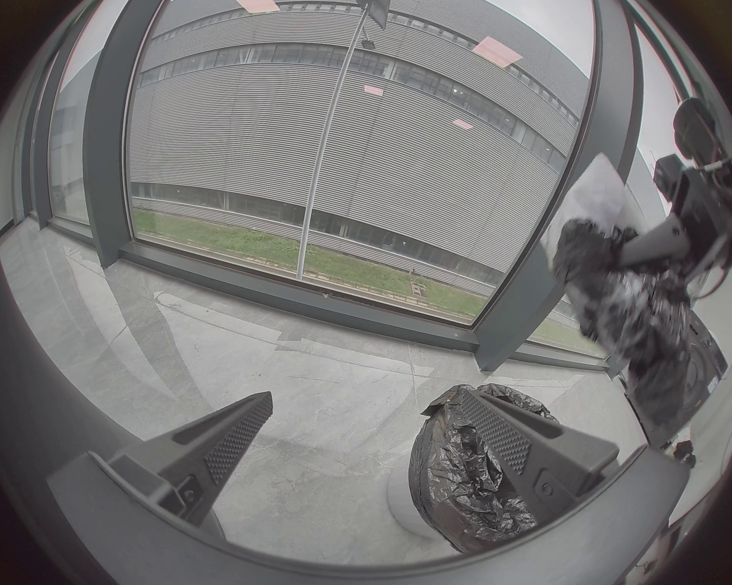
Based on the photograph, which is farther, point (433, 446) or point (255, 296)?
point (255, 296)

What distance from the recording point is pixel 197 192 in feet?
1.483

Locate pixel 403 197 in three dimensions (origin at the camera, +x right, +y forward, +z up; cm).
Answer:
(9.5, 47.4, 23.8)

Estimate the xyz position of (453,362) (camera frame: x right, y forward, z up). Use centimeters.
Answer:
(28.2, 60.2, -22.5)

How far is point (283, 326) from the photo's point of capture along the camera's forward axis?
52.9cm

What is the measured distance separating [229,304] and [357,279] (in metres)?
0.391

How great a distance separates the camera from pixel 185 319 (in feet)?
1.403

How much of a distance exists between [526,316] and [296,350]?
63.3 cm

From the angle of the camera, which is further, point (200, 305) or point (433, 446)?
point (200, 305)

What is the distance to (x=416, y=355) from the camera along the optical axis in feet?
1.921

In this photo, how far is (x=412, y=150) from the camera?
1.347ft

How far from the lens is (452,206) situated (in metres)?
0.479

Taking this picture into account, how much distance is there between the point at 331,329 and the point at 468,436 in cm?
45.3

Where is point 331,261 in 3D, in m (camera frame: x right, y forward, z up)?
(-0.101, 0.578, 0.091)

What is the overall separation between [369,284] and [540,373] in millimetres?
842

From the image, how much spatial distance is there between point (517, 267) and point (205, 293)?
978 mm

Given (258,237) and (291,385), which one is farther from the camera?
(258,237)

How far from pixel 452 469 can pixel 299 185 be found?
60.1cm

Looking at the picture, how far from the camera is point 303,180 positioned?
17.85 inches

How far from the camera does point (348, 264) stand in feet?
1.911

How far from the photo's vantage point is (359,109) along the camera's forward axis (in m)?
0.359
